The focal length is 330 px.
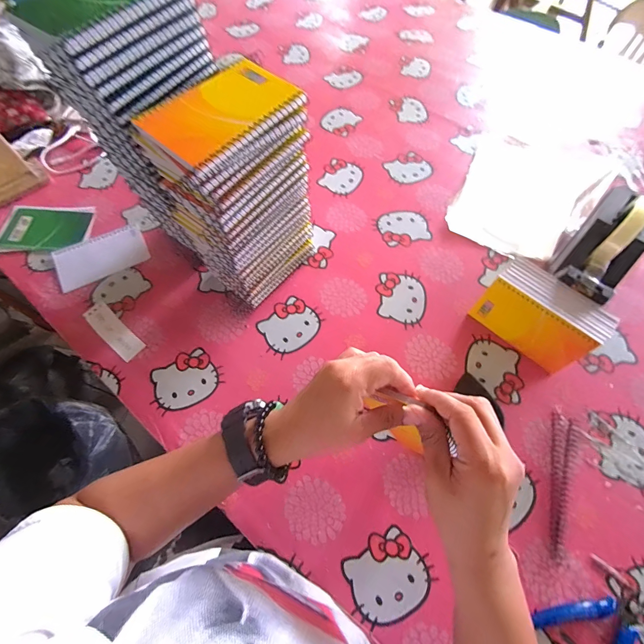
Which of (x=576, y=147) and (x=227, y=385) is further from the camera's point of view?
(x=576, y=147)

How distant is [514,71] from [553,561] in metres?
0.931

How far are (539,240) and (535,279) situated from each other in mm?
160

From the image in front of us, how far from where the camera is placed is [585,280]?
0.391 metres

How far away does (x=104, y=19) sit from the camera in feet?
0.878

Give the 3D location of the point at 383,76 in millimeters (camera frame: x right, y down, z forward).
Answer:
(136, -537, 727)

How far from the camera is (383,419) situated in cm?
26.7

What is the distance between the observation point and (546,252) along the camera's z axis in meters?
0.507

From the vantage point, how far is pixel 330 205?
564 mm

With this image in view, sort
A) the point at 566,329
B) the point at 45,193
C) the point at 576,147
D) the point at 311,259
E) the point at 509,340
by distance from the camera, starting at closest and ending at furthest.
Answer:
the point at 566,329 < the point at 509,340 < the point at 311,259 < the point at 45,193 < the point at 576,147

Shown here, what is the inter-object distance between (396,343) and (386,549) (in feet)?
0.778

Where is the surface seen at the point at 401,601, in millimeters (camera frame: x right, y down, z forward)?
(80, 282, 335)

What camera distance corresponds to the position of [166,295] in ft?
1.612

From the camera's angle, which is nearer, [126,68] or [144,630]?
[144,630]

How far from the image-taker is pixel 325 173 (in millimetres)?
594

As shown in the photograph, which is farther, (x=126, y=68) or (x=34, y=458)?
(x=34, y=458)

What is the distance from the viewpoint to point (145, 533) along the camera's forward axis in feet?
0.924

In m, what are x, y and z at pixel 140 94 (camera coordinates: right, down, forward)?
(-0.173, -0.217, 0.317)

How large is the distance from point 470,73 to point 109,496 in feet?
3.226

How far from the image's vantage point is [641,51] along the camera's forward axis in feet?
5.430

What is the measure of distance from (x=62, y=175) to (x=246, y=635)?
0.724m

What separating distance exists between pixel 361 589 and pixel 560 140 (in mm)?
822

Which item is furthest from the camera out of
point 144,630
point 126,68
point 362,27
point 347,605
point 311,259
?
point 362,27
